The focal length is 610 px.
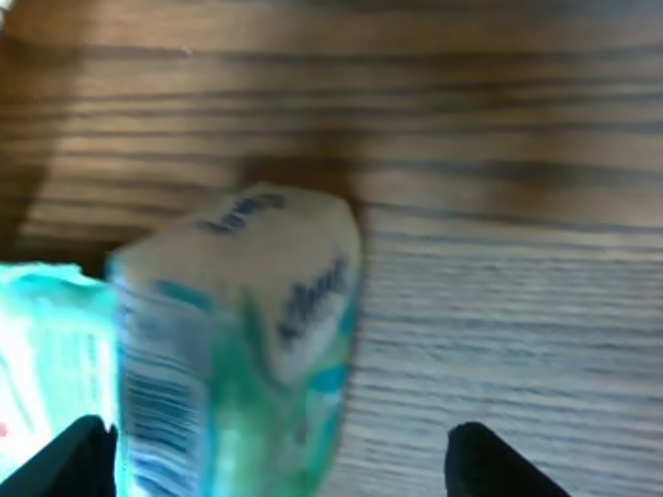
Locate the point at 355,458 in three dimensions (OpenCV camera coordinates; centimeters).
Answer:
(0.6, 5.3, 15.5)

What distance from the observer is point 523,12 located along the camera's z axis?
110mm

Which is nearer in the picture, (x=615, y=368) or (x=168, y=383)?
(x=168, y=383)

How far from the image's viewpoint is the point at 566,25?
0.359ft

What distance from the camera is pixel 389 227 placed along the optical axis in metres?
0.13

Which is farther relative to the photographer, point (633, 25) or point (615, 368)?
point (615, 368)

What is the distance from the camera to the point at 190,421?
0.10 m

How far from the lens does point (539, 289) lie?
12.8 cm

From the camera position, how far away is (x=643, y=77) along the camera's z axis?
11.0 cm

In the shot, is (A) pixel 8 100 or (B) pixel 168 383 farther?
(A) pixel 8 100

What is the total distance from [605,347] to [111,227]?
11.5 cm

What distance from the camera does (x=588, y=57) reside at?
0.11 metres

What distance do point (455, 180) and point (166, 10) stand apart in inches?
2.75

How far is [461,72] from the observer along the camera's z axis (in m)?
0.12

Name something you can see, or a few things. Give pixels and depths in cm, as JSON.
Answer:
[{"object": "small tissue pack", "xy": [241, 344], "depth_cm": 9.3}]

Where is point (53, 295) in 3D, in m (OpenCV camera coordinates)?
(-0.060, 0.010, 0.129)

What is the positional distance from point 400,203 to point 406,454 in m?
0.06

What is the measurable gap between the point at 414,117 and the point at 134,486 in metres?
0.09
